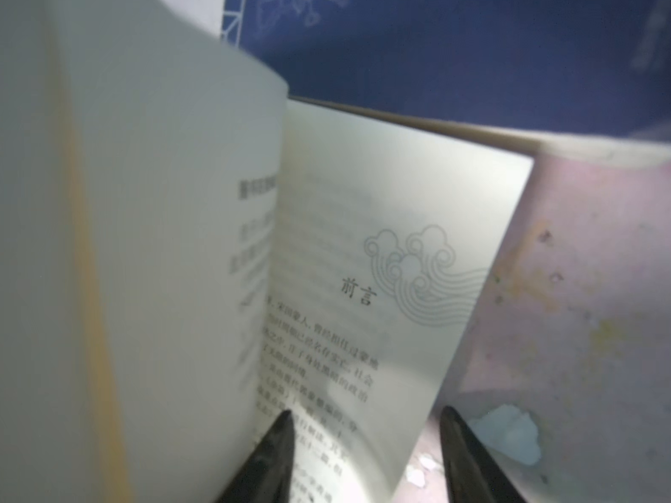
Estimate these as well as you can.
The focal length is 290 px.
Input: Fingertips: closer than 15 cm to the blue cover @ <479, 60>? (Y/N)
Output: Y.
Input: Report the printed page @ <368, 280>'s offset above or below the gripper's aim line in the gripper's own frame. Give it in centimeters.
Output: Up 3.8 cm.
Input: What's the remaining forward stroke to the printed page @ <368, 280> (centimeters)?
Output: 1.8 cm.
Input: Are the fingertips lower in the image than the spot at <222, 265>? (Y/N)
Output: Y.
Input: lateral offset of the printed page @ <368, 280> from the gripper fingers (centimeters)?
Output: Right 0.3 cm.
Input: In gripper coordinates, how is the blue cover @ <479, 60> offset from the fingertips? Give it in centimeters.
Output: Right 3.0 cm; up 9.6 cm; forward 2.1 cm.
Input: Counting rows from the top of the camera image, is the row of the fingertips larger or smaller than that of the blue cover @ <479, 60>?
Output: Larger.
